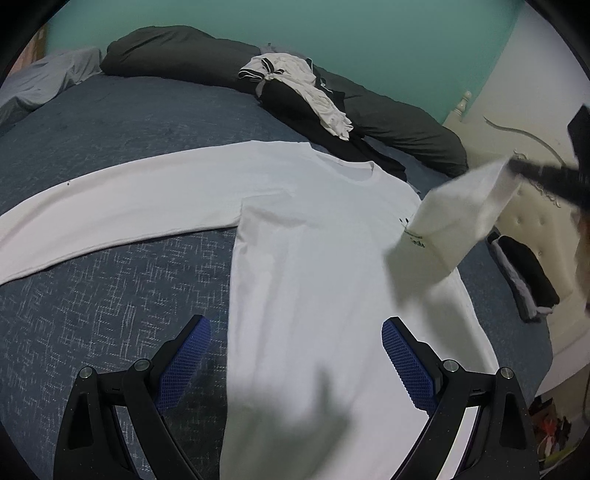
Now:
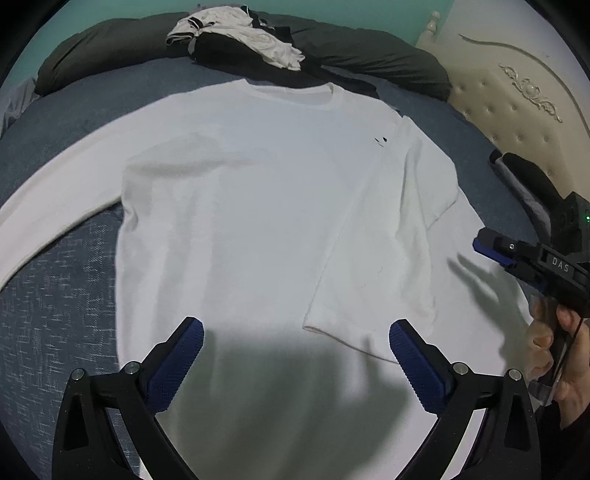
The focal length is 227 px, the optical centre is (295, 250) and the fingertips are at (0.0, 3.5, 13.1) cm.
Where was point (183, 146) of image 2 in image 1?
[277, 200]
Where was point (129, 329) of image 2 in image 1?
[240, 328]
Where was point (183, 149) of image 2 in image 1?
[278, 203]
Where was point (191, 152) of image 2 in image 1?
[283, 207]
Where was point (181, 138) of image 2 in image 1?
[274, 191]
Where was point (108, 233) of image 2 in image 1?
[220, 250]
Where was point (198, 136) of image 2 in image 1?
[286, 194]
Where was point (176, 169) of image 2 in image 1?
[275, 218]
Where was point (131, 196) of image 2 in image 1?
[246, 228]
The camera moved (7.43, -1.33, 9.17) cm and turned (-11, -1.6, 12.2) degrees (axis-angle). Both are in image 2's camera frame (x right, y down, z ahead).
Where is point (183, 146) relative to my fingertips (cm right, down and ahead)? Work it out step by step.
Same point in image 1: (277, 200)
Lens distortion: too large to triangulate
Depth by eye ≈ 18.6 cm
Right of the camera ≈ -11.0 cm
Down from the camera ≈ -10.2 cm
From the fingertips = (right, down, depth) - fingertips = (-11.0, -10.2, 18.6) - (0.0, 3.5, 13.1) = (-11.0, -13.7, 5.5) cm
Would the fingertips close on that exact spot? no
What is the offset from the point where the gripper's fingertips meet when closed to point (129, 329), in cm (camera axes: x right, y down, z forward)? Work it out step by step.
Same point in image 1: (240, 328)
Lens distortion: too large to triangulate
Depth by eye ≈ 11.2 cm
Right of the camera ≈ -10.8 cm
Down from the camera ≈ 5.1 cm
From the fingertips = (right, down, depth) - fingertips = (-10.8, 5.1, 11.2) - (0.0, 3.5, 13.1) = (-10.8, 1.6, -1.9) cm
Would the fingertips close on that exact spot? no
